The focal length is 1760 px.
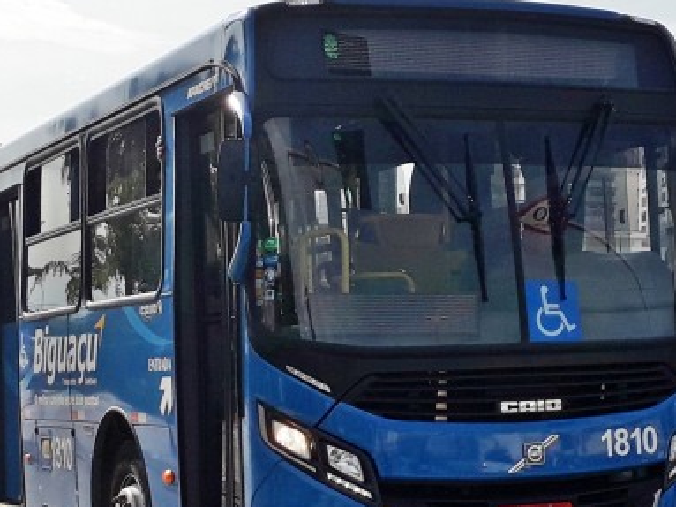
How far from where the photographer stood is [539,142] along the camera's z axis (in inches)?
330

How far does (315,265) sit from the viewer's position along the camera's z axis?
26.1 feet

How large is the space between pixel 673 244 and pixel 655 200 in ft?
0.75

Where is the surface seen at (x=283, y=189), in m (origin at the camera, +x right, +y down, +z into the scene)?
(-0.25, -0.29, 8.05)

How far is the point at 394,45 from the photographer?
837 centimetres

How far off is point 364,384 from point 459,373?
1.44 ft

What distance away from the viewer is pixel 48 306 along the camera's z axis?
11386 mm

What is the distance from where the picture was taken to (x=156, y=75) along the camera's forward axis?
956 cm

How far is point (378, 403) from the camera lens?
25.5 feet

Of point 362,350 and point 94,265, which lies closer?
point 362,350

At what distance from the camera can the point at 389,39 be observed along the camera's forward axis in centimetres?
837

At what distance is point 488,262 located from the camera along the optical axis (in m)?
8.06

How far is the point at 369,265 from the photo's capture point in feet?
26.0

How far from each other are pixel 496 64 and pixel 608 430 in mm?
1813

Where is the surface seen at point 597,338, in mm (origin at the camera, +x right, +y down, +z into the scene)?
(1197, 391, 8172)

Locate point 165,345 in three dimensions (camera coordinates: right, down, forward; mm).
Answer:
(-899, 477, 9137)

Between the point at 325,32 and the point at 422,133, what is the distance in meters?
0.68

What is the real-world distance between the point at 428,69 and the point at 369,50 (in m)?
0.29

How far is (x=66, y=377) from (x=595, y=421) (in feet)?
13.2

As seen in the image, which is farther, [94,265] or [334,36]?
[94,265]

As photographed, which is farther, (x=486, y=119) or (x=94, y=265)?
(x=94, y=265)
